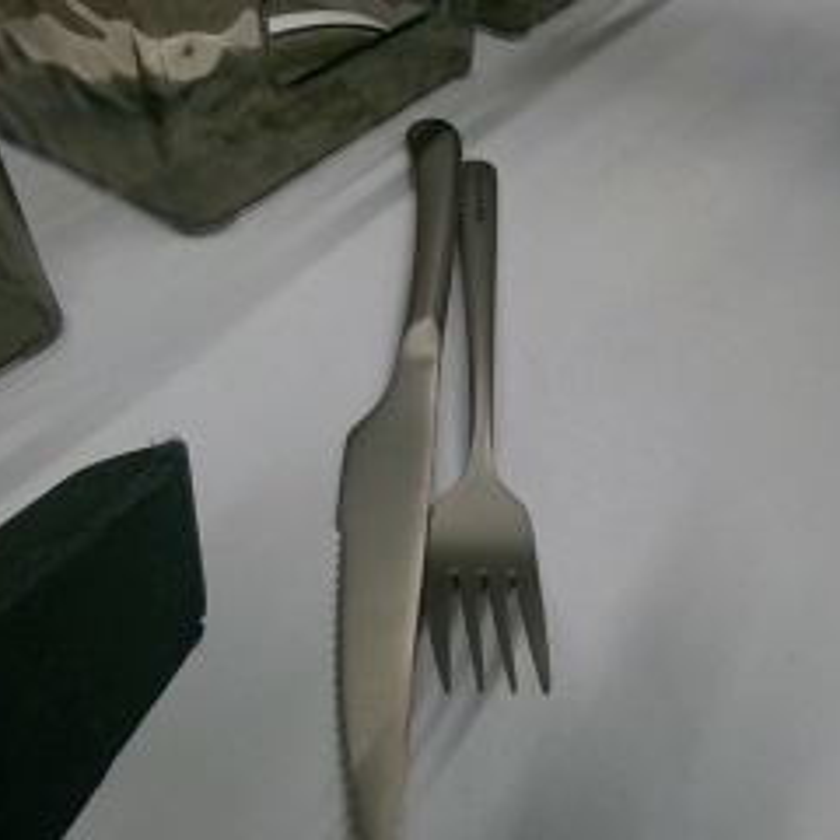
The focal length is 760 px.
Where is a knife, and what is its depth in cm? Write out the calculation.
Position in the image: (390, 446)
Opposite edges: (344, 474), (428, 482)
Size in the image = sqrt((428 - 344)^2 + (482 - 474)^2) = 84 px
Real size: about 1.9 cm
Distance from the camera = focal length * real size / size in the image = 760 * 1.9 / 84 = 17.2 cm
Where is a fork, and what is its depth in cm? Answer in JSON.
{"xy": [481, 540], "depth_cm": 16.5}
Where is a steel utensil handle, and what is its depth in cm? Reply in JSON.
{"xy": [432, 134], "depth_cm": 26.1}
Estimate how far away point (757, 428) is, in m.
0.20
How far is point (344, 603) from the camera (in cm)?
15.3
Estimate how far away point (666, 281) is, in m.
0.23
